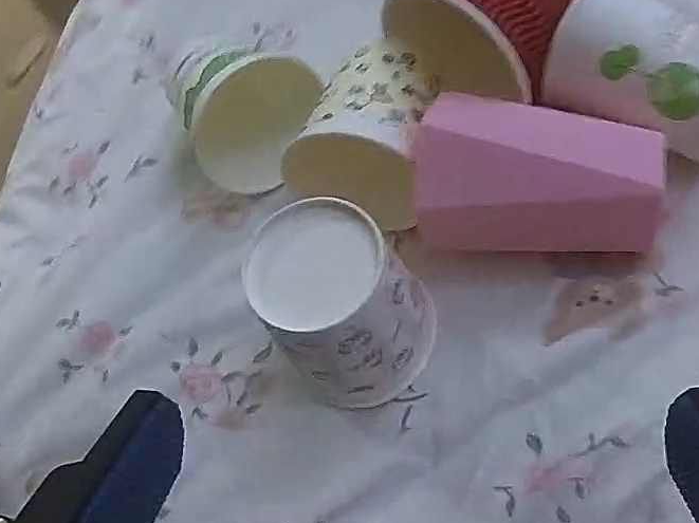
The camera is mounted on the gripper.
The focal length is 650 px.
(1) If someone blew on the pink carton seen at [504, 175] from the side facing away from the middle of the photo, which way would it drift in the image, left or right?
Solution: Left.
(2) Suppose the arm on whichever side of the frame is closer handles the pink carton seen at [504, 175]. Is that the right-side arm?
Solution: Yes.
